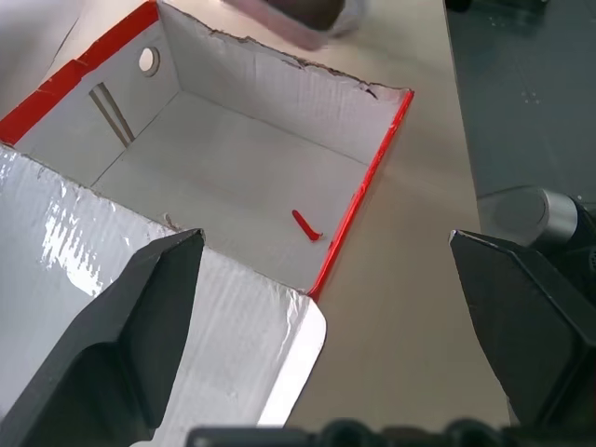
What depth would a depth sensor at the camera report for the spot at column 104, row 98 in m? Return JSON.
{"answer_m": 0.25}
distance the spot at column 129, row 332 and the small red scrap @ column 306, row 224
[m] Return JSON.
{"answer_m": 0.20}
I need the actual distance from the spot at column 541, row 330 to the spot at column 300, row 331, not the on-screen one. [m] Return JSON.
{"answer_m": 0.10}
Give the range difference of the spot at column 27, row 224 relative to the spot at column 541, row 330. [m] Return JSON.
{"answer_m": 0.11}
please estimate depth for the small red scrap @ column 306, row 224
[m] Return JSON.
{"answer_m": 0.26}
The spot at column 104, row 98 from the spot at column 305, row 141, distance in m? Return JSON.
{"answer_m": 0.15}
